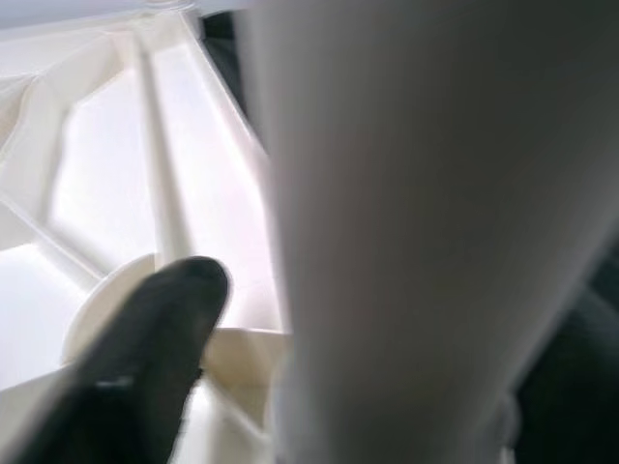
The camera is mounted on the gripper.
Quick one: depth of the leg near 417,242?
5.0 centimeters
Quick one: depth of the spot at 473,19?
3.5 centimeters
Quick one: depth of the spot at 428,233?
4.9 centimeters
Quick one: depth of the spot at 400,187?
4.3 centimeters
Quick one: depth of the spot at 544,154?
3.9 centimeters
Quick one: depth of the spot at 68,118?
29.2 centimeters
